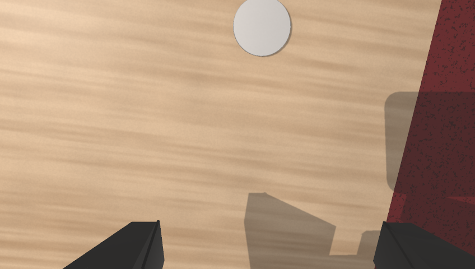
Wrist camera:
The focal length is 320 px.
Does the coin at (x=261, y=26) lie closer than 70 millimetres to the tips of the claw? no
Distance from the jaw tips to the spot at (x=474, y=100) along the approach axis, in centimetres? The spot at (x=474, y=100) is 7.7 centimetres ahead.
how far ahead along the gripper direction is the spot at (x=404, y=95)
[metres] 0.075 metres in the pointing direction.
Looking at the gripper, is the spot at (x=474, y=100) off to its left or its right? For the spot at (x=474, y=100), it's right.
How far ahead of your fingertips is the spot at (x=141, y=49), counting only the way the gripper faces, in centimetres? 7.1 centimetres forward.
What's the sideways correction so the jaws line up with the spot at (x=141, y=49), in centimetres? Around 5.1 centimetres to the left.
